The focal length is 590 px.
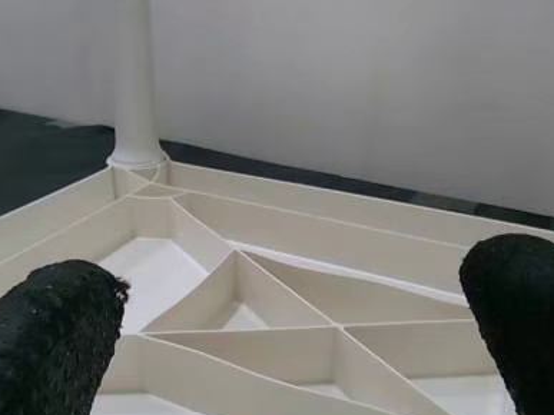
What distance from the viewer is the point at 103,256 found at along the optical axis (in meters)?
0.396

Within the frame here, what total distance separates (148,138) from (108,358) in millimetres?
408

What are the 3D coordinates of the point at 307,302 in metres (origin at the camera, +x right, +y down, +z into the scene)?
(0.016, 0.050, 0.308)

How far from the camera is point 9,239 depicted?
0.375m

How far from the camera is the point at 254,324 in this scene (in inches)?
12.96

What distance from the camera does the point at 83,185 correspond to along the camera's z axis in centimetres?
45.1

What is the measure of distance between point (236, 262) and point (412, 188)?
291 millimetres

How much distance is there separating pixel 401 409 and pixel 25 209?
28.3cm

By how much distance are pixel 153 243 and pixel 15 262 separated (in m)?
0.099

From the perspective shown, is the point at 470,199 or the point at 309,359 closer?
the point at 309,359

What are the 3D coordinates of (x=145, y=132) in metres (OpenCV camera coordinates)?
(-0.109, -0.062, 0.483)

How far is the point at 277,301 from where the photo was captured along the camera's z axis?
327 millimetres

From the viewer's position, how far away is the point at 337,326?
0.281m

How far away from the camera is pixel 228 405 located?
25.3cm

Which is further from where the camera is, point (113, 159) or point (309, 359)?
point (113, 159)

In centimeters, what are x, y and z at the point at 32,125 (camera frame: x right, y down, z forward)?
(-30.6, -10.3, 72.2)

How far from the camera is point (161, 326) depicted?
0.944 ft

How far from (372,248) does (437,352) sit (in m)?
0.117

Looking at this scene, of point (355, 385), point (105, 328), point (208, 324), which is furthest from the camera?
point (208, 324)

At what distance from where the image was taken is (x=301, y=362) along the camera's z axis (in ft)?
0.909

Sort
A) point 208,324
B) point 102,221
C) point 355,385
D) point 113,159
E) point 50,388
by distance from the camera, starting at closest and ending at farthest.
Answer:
point 50,388 → point 355,385 → point 208,324 → point 102,221 → point 113,159

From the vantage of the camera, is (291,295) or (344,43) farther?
(344,43)

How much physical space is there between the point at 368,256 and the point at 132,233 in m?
0.169
